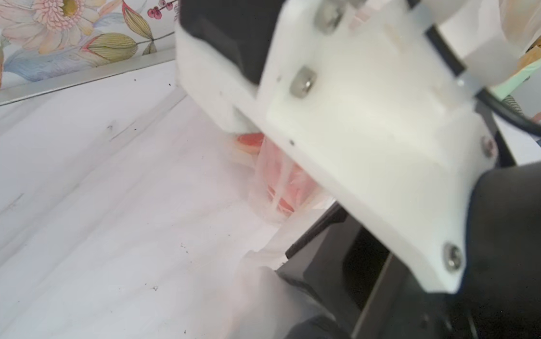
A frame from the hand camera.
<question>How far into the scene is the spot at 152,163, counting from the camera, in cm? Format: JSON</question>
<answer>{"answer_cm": 40.1}</answer>
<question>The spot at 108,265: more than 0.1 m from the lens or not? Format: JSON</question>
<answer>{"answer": true}</answer>
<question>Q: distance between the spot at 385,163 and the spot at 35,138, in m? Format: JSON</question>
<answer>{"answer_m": 0.437}</answer>
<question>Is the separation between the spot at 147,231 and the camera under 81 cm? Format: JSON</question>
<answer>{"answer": true}</answer>
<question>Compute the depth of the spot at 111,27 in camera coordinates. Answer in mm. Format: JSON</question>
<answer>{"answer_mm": 454}</answer>
